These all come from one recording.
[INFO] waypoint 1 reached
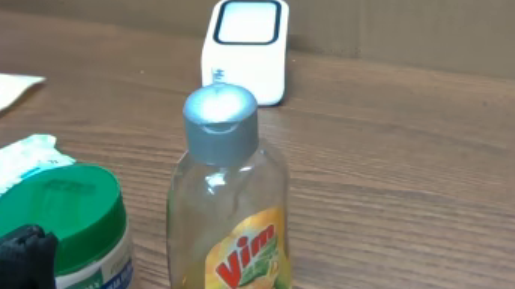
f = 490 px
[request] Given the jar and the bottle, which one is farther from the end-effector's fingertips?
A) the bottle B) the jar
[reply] B) the jar
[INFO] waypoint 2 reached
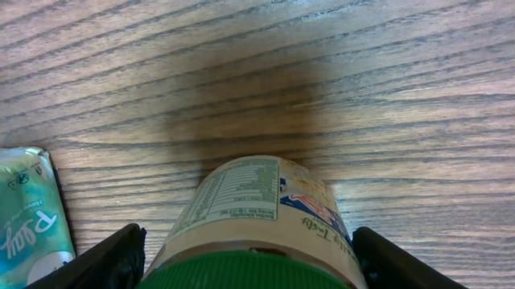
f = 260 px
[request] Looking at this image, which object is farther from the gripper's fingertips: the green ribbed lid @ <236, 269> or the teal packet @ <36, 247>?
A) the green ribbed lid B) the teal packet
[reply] B) the teal packet
